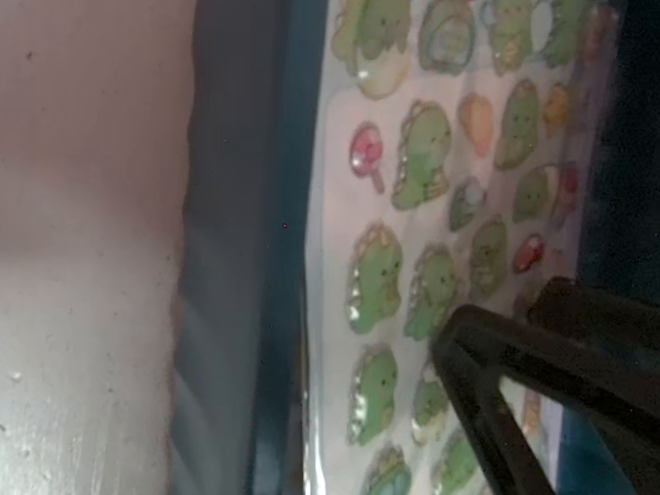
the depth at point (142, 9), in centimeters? 12.9 centimeters
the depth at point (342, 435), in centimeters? 15.5 centimeters
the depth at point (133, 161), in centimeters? 13.5 centimeters
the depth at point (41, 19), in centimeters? 11.8 centimeters
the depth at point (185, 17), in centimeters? 13.5 centimeters
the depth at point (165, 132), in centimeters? 13.8 centimeters
